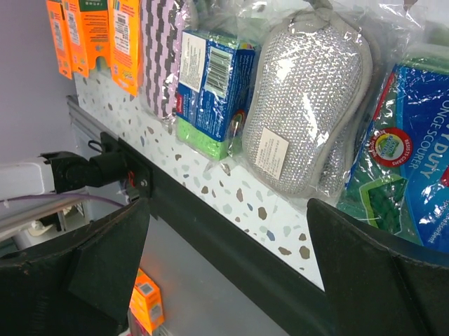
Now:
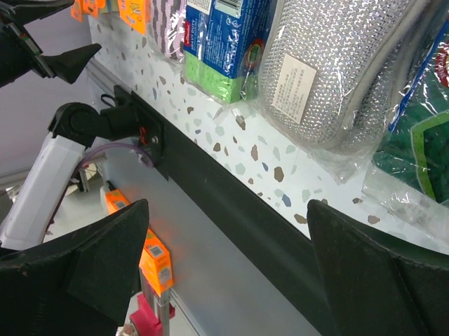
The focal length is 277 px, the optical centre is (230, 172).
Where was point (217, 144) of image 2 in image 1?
[205, 187]
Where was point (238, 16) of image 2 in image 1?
[224, 96]
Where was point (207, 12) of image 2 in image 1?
[197, 91]
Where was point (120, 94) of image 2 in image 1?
[107, 140]
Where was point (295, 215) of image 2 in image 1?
[279, 248]
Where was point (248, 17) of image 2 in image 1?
[231, 97]
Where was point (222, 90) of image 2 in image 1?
[212, 150]
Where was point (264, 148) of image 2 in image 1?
[248, 191]
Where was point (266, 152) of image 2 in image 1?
[250, 195]
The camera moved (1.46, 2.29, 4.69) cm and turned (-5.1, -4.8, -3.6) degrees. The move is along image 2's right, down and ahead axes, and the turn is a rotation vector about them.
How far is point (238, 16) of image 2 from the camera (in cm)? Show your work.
Same point in image 1: (224, 96)
Lens distortion: small
Without the rotation = (224, 96) rotated by (5.1, 4.8, 3.6) degrees = (253, 69)
Disparity in y = 69 - 16 = 53 px
Pixels from centre = 69 - 172 = -103 px
Depth = (focal length * move down - pixels from centre * move ahead) / disparity = (277 * 2.29 - (-103) * 4.69) / 53 = (634.33 - (-483.07)) / 53 = 1117.4 / 53 = 21.1 cm
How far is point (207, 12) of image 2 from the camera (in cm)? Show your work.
Same point in image 1: (197, 91)
Lens distortion: small
Without the rotation = (197, 91) rotated by (5.1, 4.8, 3.6) degrees = (226, 63)
Disparity in y = 63 - 12 = 51 px
Pixels from centre = 63 - 172 = -109 px
Depth = (focal length * move down - pixels from centre * move ahead) / disparity = (277 * 2.29 - (-109) * 4.69) / 51 = (634.33 - (-511.21)) / 51 = 1145.54 / 51 = 22.5 cm
